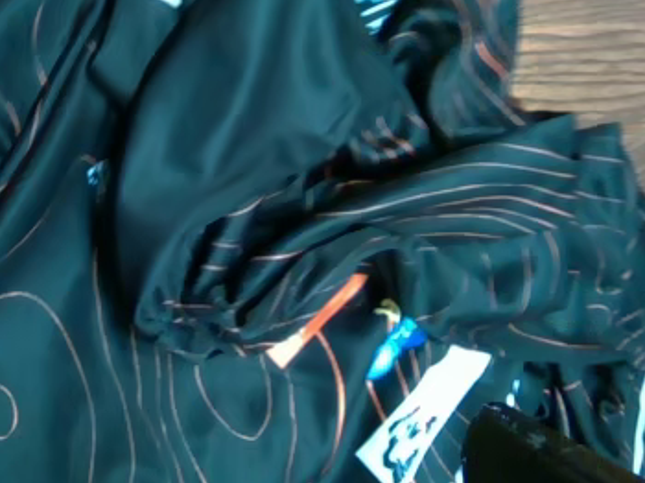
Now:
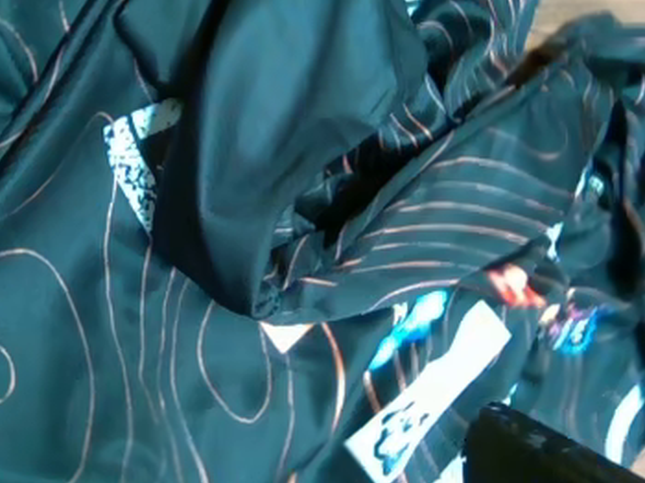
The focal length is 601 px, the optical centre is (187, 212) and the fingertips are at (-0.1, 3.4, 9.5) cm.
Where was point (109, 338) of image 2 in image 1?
[106, 369]
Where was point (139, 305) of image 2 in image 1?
[131, 335]
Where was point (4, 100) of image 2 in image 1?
out of view
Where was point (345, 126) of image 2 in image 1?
[299, 143]
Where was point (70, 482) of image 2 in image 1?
out of view
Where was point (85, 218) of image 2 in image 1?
[74, 257]
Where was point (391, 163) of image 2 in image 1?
[368, 176]
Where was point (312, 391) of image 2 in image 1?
[314, 404]
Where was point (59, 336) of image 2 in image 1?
[57, 371]
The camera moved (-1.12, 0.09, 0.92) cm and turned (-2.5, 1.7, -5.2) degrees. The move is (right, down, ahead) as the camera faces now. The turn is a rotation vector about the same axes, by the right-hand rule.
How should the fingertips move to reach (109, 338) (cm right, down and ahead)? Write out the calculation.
Same point in image 1: (106, 369)
Lens distortion: small
With the camera's turn undone = (106, 369) rotated by (2.5, -1.7, 5.2) degrees = (76, 333)
Disparity in x = 76 - 109 = -33 px
Pixels from centre = 76 - 187 = -111 px
Depth = (focal length × move right - pixels from centre × move ahead) / disparity = (601 × (-1.12) - (-111) × 0.92) / (-33) = (-673.12 - (-102.12)) / (-33) = -571 / (-33) = 17.3 cm
Right of the camera = (x - centre x) × depth / focal length = (109 - 187) × 17.3 / 601 = -2.2 cm
Down from the camera = (y - centre y) × depth / focal length = (338 - 212) × 17.3 / 601 = 3.6 cm
From the fingertips = (right, down, depth) - fingertips = (-2.2, 3.6, 17.3) - (-0.1, 3.4, 9.5) = (-2.1, 0.2, 7.8) cm
If I closed now, would that point be between the fingertips? no
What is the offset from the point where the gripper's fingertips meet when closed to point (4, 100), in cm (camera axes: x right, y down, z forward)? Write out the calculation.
Same point in image 1: out of view, so can't triangulate
Depth by eye ≈ 17.0 cm
Right of the camera = (x - centre x) × depth / focal length = (4 - 187) × 17.0 / 601 = -5.2 cm
Down from the camera = (y - centre y) × depth / focal length = (100 - 212) × 17.0 / 601 = -3.2 cm
From the fingertips = (right, down, depth) - fingertips = (-5.2, -3.2, 17.0) - (-0.1, 3.4, 9.5) = (-5.1, -6.6, 7.5) cm
If I closed now, would that point be between the fingertips? no
